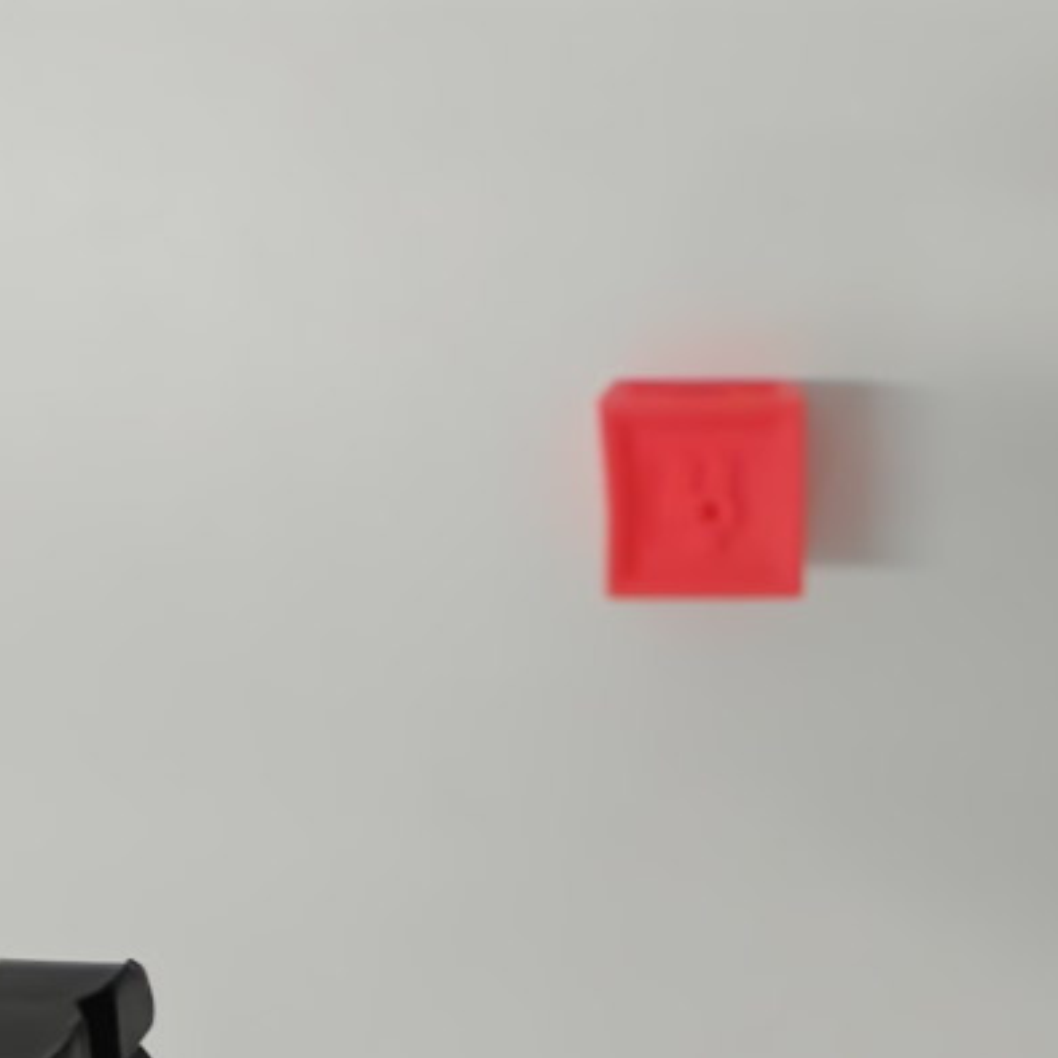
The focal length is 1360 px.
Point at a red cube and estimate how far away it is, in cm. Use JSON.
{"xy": [704, 457], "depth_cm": 35.8}
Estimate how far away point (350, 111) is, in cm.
37.7
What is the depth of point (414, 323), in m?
0.392
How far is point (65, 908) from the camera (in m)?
0.444
